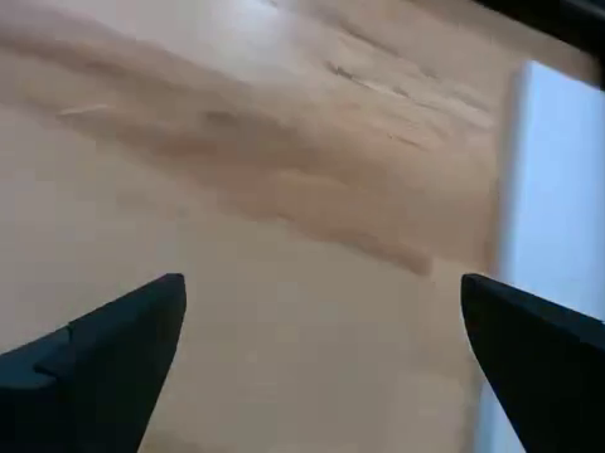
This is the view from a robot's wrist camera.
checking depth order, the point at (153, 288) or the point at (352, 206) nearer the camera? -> point at (153, 288)
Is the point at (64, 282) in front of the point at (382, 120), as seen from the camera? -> Yes.
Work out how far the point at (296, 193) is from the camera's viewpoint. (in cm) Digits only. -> 16
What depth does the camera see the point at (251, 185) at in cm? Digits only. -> 16
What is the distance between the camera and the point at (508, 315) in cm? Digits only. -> 9
